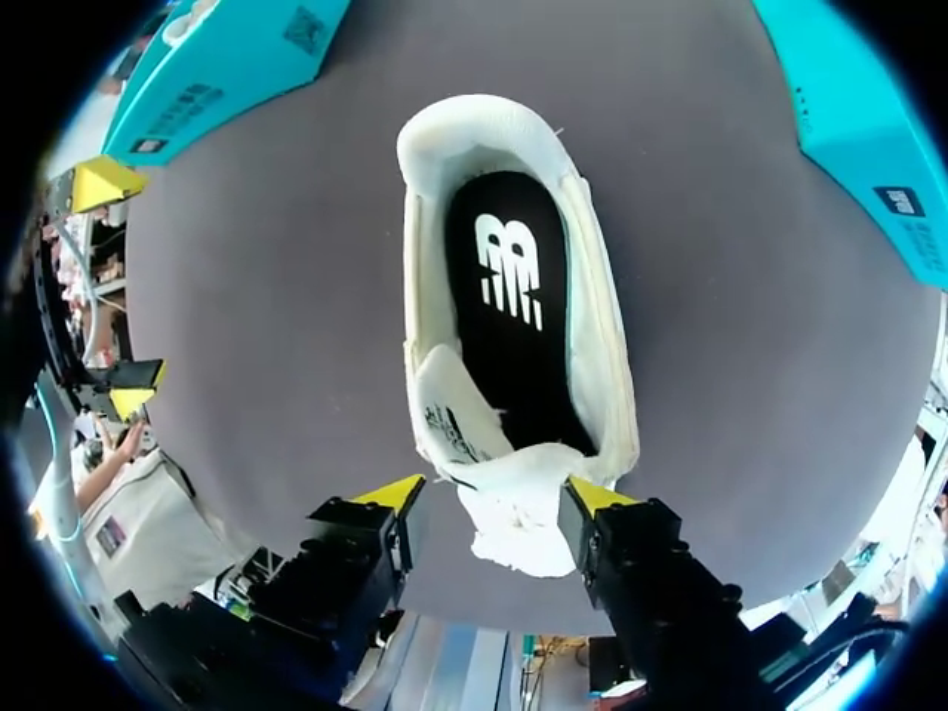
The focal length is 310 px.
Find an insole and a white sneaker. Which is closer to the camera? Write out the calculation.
Insole: pixel (505, 233), depth ≈ 14.0 cm
White sneaker: pixel (522, 403), depth ≈ 17.3 cm
Comparison: 14.0 < 17.3
Closer to the camera: insole
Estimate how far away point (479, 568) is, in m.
0.283
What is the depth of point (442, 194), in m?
0.106
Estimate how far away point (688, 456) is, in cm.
21.1
